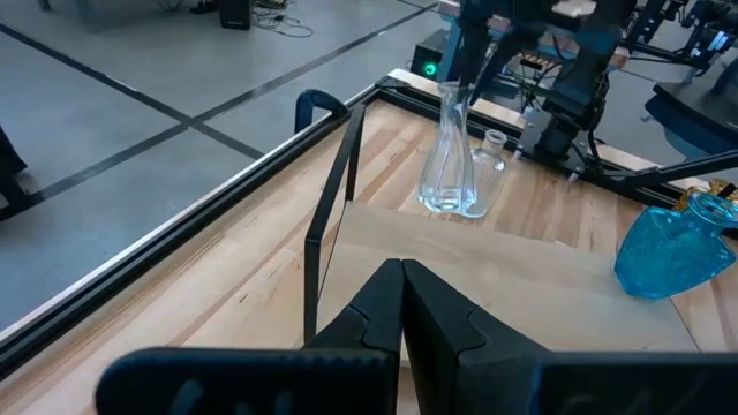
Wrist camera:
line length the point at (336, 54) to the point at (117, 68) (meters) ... 1.64
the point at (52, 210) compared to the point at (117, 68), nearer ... point at (52, 210)
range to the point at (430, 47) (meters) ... 2.26
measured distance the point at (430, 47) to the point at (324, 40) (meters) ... 1.54
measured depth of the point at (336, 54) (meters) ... 3.24
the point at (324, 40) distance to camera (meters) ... 3.44
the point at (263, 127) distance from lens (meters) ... 2.23
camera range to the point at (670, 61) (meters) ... 1.52
